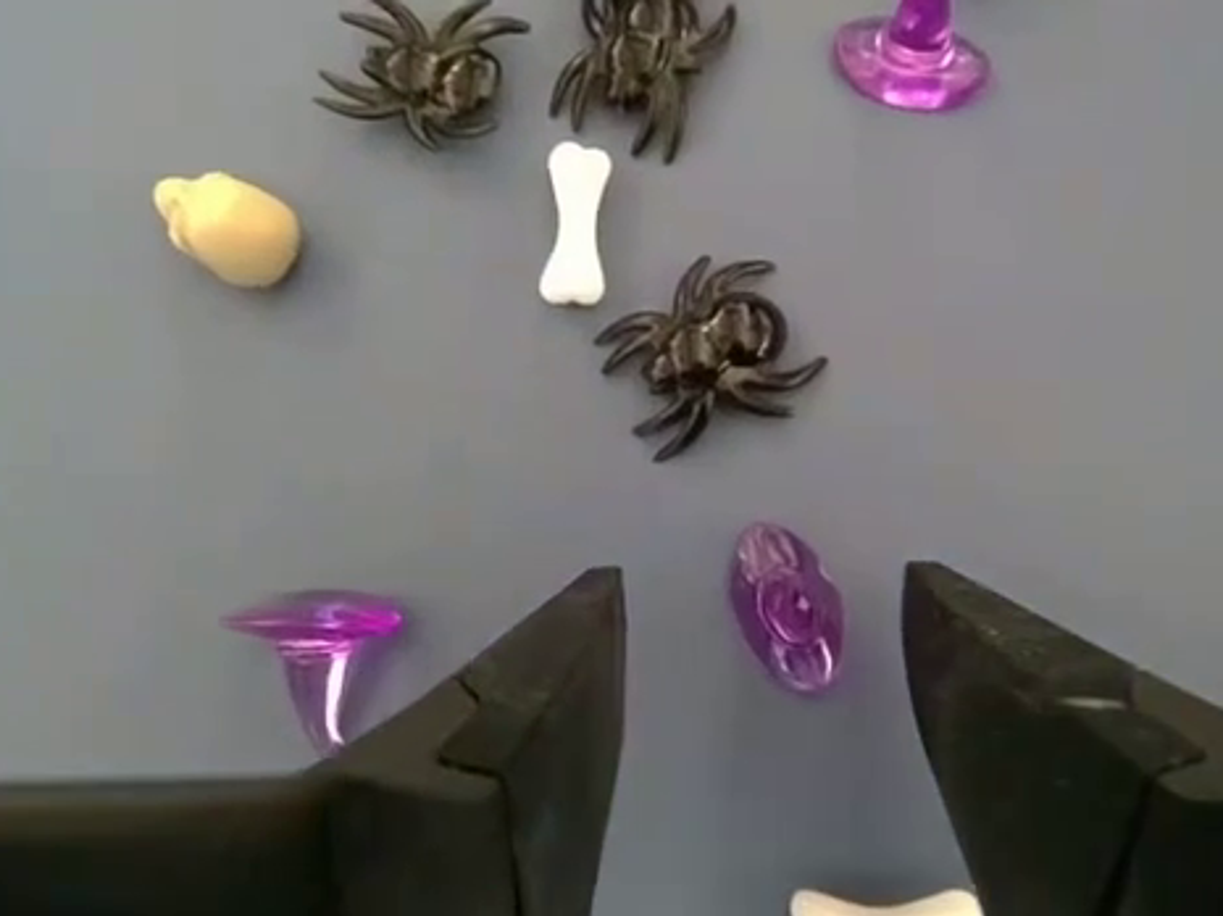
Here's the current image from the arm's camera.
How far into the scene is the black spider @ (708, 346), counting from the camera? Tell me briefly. Depth: 12.7 centimetres.
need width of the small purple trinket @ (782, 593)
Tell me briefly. Looks like 1.5 centimetres.
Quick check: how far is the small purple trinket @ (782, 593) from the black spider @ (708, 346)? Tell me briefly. They're about 3.8 centimetres apart.
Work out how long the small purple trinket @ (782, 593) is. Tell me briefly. 2.5 centimetres or so.
